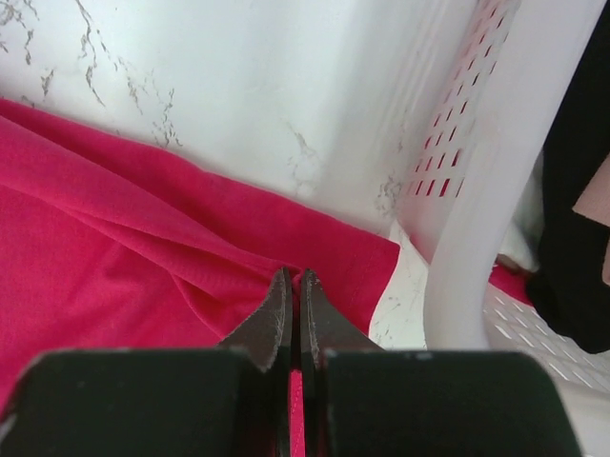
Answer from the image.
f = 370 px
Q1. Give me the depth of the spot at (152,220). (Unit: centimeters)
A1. Maybe 14.6 centimeters.

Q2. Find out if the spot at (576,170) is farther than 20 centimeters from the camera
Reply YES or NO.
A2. NO.

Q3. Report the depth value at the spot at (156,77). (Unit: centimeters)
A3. Maybe 15.4 centimeters.

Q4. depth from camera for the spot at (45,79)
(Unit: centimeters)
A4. Around 14.5 centimeters.

